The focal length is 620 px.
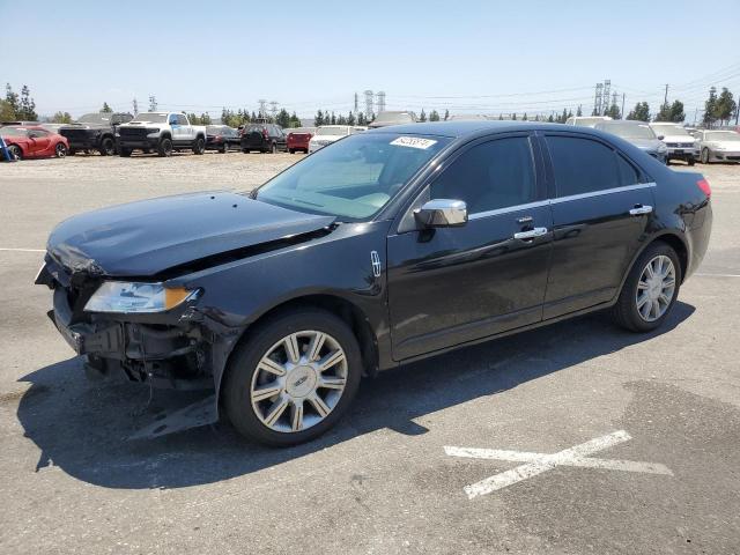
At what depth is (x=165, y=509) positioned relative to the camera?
109 inches

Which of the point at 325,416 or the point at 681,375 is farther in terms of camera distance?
the point at 681,375

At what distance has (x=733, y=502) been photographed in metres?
2.87

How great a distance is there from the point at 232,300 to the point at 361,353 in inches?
36.1

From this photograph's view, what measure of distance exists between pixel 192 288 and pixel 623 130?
18710mm

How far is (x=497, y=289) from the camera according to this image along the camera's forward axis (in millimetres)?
3928

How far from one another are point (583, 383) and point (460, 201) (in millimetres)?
1616

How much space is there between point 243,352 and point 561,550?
1669 mm

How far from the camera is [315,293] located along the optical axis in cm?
321

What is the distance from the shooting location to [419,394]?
157 inches

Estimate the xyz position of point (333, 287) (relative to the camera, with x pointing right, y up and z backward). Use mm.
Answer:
(-190, -51, -3258)

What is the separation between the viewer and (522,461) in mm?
3203

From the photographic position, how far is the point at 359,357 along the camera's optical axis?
3.47 meters

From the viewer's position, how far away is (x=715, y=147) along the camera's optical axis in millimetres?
26688

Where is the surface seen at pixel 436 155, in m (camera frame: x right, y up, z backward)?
(0.41, 0.75, -3.82)

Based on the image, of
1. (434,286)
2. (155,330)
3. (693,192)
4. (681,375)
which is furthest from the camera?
(693,192)

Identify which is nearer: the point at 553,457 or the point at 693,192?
the point at 553,457

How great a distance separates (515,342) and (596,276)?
823 millimetres

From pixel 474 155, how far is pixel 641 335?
2302 mm

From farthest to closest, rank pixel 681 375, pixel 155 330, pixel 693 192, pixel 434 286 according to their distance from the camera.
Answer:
pixel 693 192 > pixel 681 375 > pixel 434 286 > pixel 155 330

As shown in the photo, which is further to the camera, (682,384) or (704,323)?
(704,323)

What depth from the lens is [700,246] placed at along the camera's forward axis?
5324 millimetres

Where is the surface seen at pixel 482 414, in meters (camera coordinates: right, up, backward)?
(0.67, -0.82, -3.73)
